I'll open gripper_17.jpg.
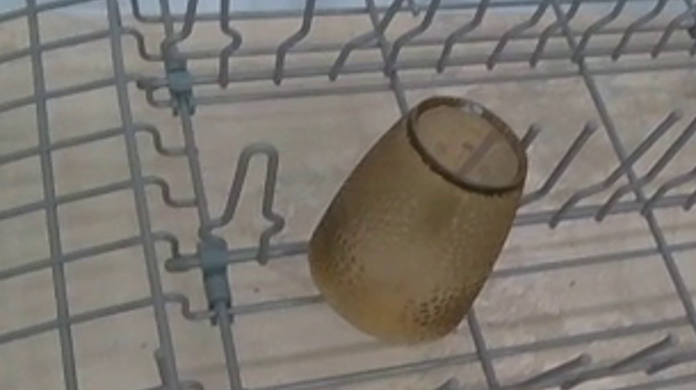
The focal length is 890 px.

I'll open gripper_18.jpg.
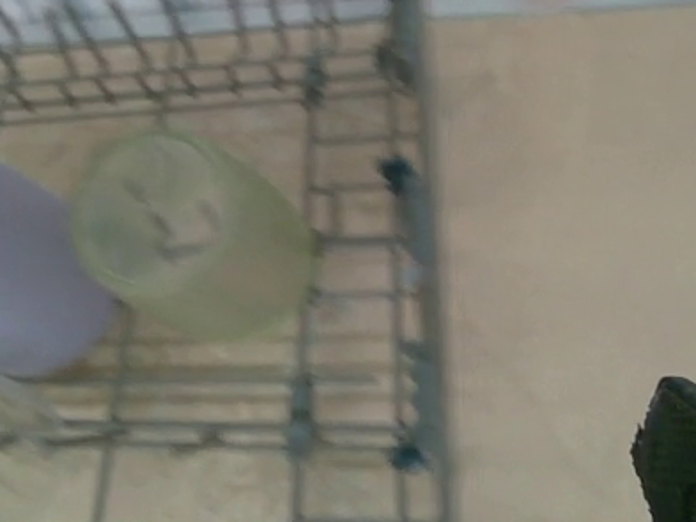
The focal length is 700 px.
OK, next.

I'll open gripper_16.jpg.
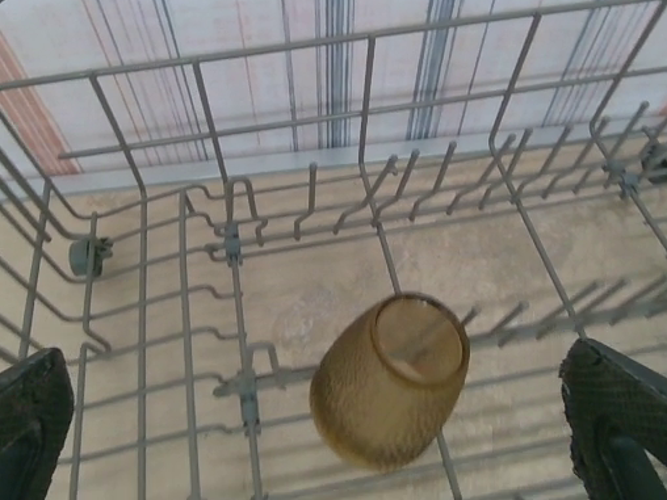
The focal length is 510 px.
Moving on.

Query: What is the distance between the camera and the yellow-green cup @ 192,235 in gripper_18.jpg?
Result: Somewhere near 228 millimeters.
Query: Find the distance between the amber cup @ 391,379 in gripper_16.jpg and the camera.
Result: Somewhere near 227 millimeters.
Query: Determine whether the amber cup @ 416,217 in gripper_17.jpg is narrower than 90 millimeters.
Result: yes
